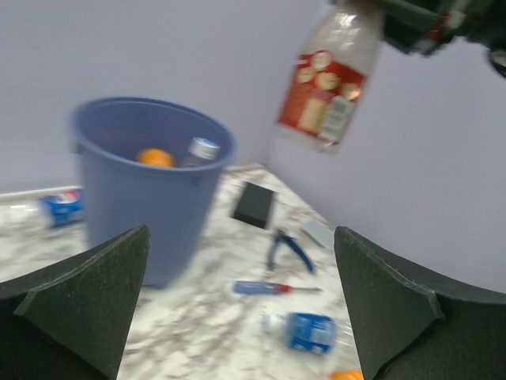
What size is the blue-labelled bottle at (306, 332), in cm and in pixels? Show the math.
Real span: about 13.0 cm
Opposite edges: (262, 327), (336, 336)
Apparent span = sqrt((336 - 262)^2 + (336 - 327)^2) = 75 px
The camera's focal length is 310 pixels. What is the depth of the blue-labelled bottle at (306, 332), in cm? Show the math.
Distance from the camera = focal length * real span / apparent span = 310 * 13.0 / 75 = 53.7 cm
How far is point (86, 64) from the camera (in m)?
0.597
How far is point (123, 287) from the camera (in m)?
0.120
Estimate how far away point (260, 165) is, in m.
1.089
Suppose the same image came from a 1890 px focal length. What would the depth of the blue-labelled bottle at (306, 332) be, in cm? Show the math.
Distance from the camera = focal length * real span / apparent span = 1890 * 13.0 / 75 = 327.6 cm
